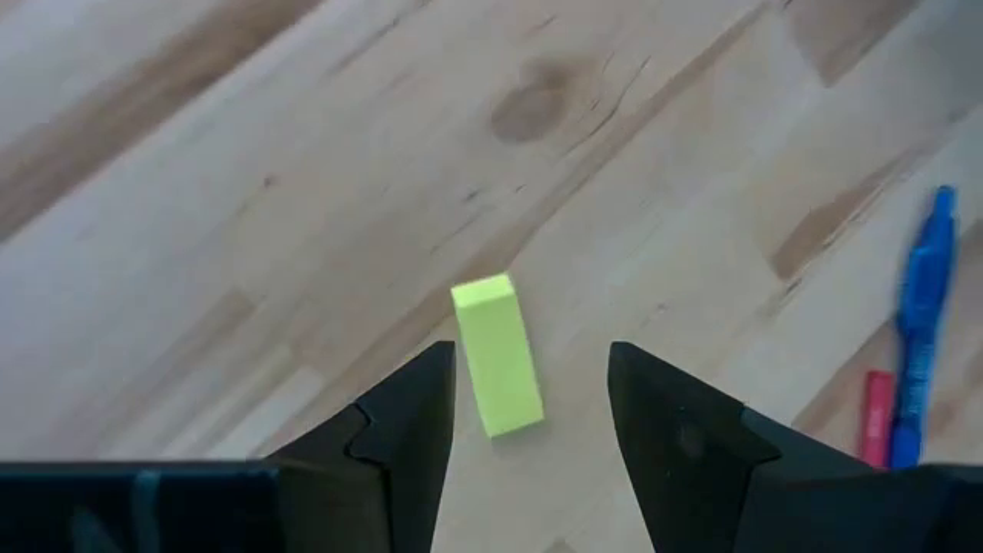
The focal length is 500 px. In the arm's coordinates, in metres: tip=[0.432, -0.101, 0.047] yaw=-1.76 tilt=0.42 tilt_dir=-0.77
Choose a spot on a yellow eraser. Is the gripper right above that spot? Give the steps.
Yellow eraser: at (495, 354)
Going straight down, the gripper lands at: (488, 339)
Offset right in the picture ~ 0.002 m
Offset up in the picture ~ -0.005 m
Picture right, in the arm's axes = (cos(yaw), sin(yaw)) = (cos(-1.76), sin(-1.76)) = (-0.188, -0.982)
Picture up, in the arm's axes = (-sin(yaw), cos(yaw)) = (0.982, -0.188)
Move = offset right * picture right + offset up * picture up = 0.002 * (-0.188, -0.982) + (-0.005) * (0.982, -0.188) = (-0.005, -0.001) m
New position = tip + move = (0.432, -0.101) + (-0.005, -0.001) = (0.427, -0.102) m
Length of the move = sqrt((-0.005)**2 + (-0.001)**2) = 0.005 m
Lined up (within 0.02 m)? 0.005 < 0.02, so yes
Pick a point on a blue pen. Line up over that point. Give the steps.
Blue pen: at (922, 329)
Going straight down, the gripper lands at: (488, 339)
Offset right in the picture ~ 0.180 m
Offset up in the picture ~ -0.001 m
Picture right, in the arm's axes = (cos(yaw), sin(yaw)) = (cos(-1.76), sin(-1.76)) = (-0.188, -0.982)
Picture up, in the arm's axes = (-sin(yaw), cos(yaw)) = (0.982, -0.188)
Move = offset right * picture right + offset up * picture up = 0.180 * (-0.188, -0.982) + (-0.001) * (0.982, -0.188) = (-0.035, -0.177) m
New position = tip + move = (0.432, -0.101) + (-0.035, -0.177) = (0.397, -0.278) m
Length of the move = sqrt((-0.035)**2 + (-0.177)**2) = 0.180 m
Lined up already (within 0.02 m)? 0.180 >= 0.02, so no
